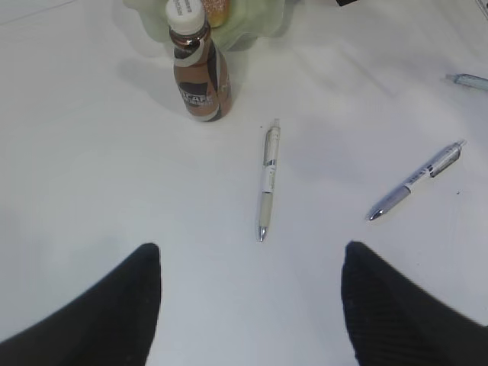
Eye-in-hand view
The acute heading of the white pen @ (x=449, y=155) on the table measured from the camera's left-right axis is 38°.
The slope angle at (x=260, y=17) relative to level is 25°.
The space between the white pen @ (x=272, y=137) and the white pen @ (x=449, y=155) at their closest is 0.10 m.
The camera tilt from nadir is 18°.
